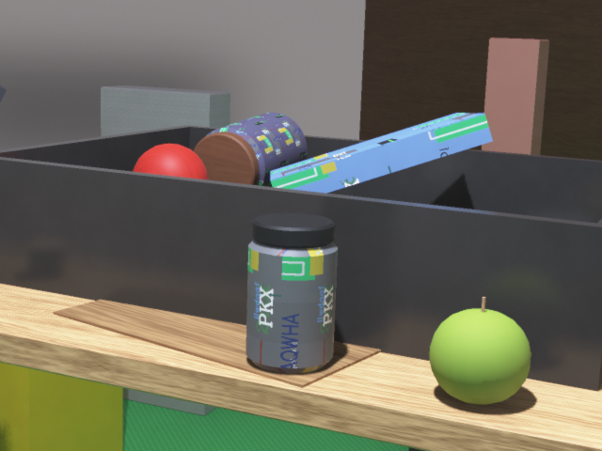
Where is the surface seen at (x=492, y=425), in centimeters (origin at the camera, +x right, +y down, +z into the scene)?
(12.5, 13.0, 63.8)

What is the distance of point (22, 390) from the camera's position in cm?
224.5

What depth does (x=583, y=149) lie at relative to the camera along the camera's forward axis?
4852 millimetres

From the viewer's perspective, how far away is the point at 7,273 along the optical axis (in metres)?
0.93

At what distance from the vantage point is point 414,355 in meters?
0.76

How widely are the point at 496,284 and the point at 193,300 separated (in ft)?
0.88

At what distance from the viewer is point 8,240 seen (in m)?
0.92

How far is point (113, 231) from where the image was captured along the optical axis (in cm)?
86.9

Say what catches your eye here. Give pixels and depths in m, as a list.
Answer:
- book (385, 154): 0.916 m

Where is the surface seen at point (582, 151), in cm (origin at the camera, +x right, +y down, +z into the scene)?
(139.9, -36.7, 485.8)

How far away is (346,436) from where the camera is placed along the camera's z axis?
2.88 m

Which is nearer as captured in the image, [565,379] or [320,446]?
[565,379]

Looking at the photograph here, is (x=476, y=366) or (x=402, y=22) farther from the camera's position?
(x=402, y=22)

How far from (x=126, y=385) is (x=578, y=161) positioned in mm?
569

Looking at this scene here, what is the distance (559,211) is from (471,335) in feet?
1.56

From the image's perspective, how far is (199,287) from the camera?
0.84 meters

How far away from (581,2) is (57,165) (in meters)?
4.35

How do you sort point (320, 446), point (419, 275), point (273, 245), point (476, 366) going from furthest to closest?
point (320, 446) → point (419, 275) → point (273, 245) → point (476, 366)
